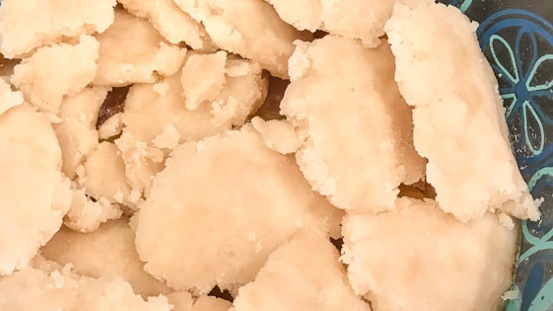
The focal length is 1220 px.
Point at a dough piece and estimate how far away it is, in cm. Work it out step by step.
Location: (455, 114)
Opposite edges: (416, 7), (493, 208)
Size in pixels = √((493 − 416)² + (208 − 7)²) = 215 px
Actual size ≈ 7.3 cm
Depth = focal length × actual size / size in pixels = 1220 × 7.3 / 215 = 41.4 cm
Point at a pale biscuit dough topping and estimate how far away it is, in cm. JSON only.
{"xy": [223, 187], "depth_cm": 41.2}
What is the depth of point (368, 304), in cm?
40.4
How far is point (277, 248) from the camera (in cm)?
40.5
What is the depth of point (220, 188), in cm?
41.2
